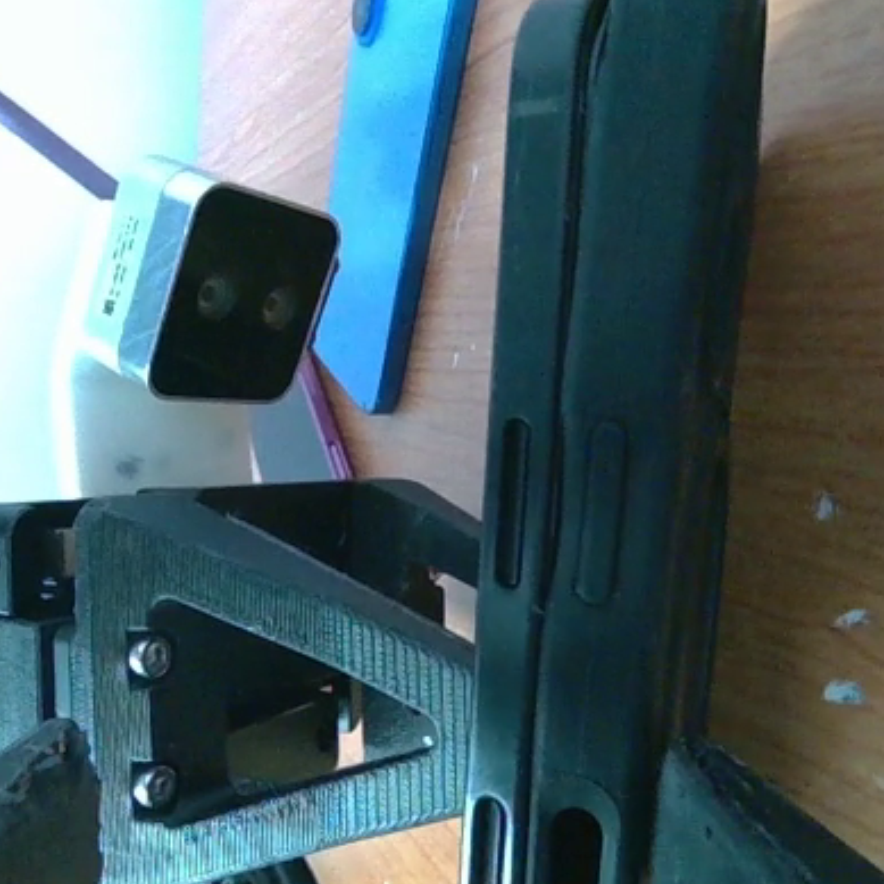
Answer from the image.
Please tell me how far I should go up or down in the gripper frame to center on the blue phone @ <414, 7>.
Go 2.8 inches up.
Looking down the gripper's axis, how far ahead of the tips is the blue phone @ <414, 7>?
About 8.0 inches along the axis.
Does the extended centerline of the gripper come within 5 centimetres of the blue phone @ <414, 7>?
nope
